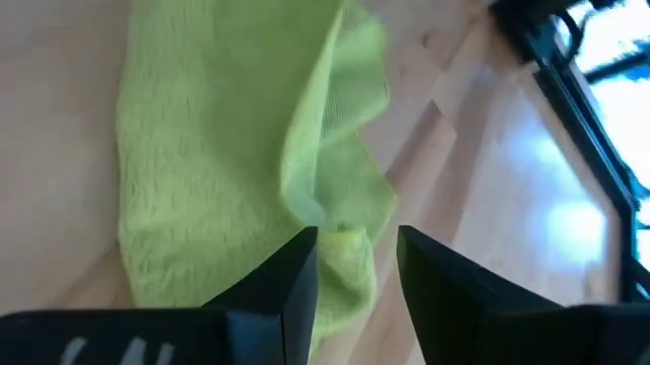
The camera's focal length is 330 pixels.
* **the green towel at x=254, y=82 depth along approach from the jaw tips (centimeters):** 10.4
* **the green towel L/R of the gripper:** left
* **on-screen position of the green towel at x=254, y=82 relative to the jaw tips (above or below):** above
